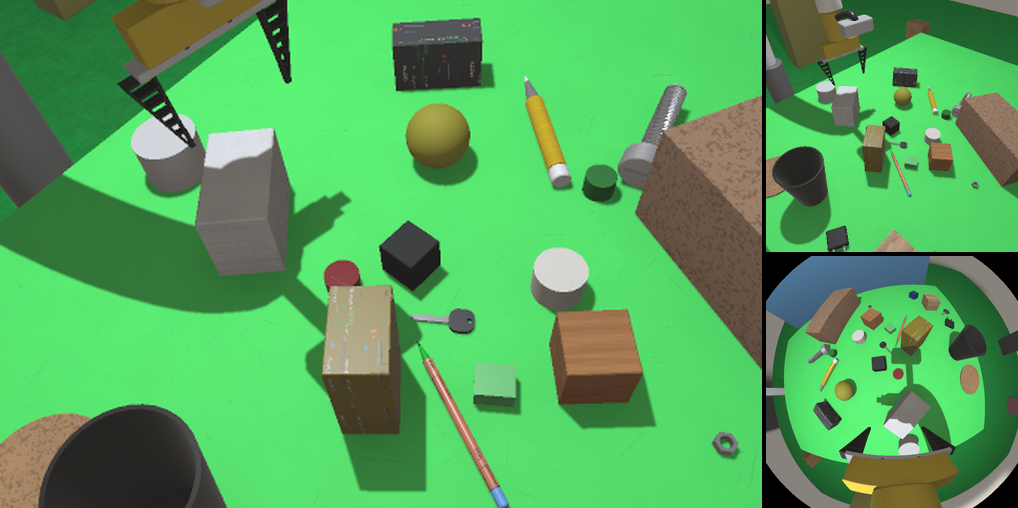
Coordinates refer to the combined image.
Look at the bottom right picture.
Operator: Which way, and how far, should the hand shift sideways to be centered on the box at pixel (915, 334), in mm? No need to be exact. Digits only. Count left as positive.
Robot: -39
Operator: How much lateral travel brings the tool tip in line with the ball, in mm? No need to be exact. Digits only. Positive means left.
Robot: 127
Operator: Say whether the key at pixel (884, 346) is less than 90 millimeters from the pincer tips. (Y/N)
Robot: N.
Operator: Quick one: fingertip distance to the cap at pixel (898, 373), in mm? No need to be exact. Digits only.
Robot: 145
